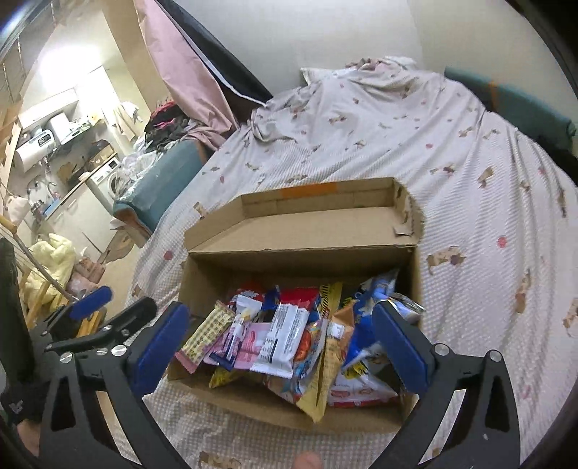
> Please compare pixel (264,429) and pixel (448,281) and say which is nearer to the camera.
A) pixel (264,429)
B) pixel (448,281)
A)
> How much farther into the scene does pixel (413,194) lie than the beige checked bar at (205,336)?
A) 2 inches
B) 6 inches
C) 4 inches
B)
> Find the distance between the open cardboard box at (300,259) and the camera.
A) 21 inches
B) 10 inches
B)
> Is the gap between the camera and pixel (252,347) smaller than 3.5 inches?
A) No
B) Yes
A)
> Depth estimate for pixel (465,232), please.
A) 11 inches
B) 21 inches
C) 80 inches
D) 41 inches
A)
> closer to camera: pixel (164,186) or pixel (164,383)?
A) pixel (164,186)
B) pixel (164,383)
B)
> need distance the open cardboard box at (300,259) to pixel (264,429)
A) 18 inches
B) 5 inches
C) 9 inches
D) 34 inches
C)
